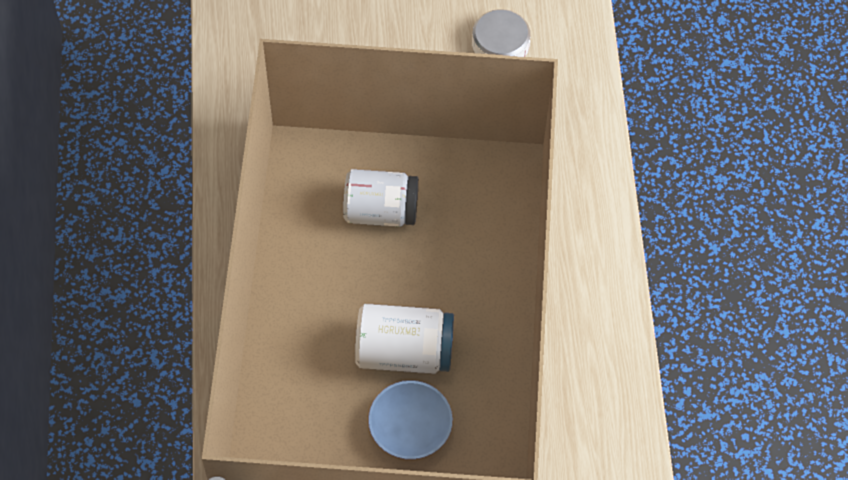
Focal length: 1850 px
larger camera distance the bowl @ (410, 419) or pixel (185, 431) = pixel (185, 431)
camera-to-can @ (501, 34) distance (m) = 2.7
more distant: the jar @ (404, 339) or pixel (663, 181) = pixel (663, 181)
